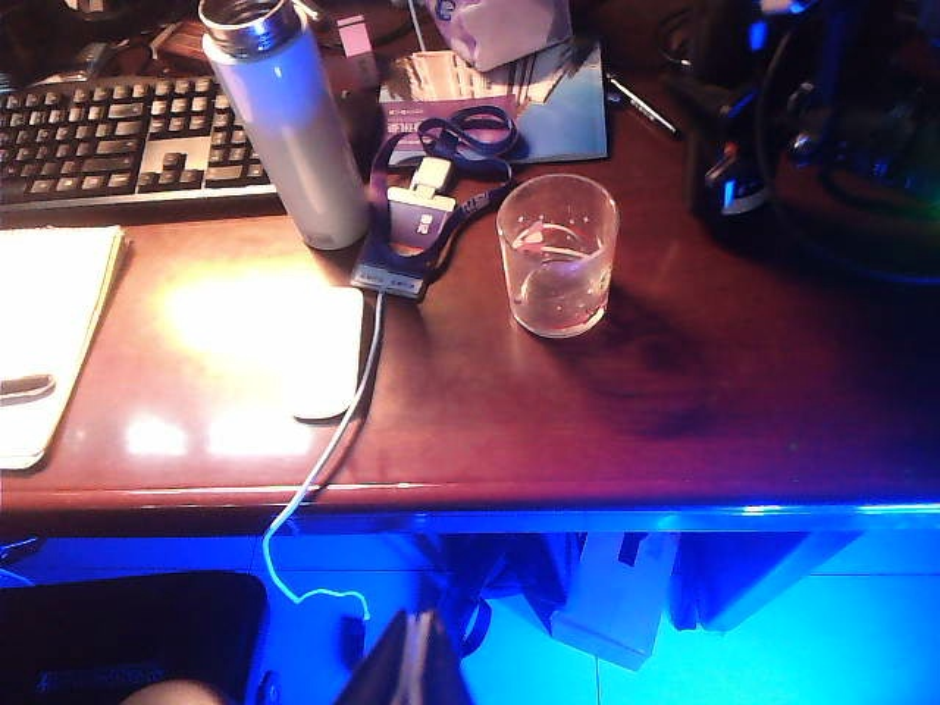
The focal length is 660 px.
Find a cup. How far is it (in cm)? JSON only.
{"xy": [560, 221], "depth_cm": 47.1}
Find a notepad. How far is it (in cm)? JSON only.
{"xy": [56, 270], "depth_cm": 56.1}
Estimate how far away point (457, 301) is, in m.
0.52
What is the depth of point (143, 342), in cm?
52.9
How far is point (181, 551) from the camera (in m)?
1.38
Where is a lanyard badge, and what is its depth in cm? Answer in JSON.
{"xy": [416, 221], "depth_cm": 55.6}
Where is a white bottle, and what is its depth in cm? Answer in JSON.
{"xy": [259, 44], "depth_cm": 40.8}
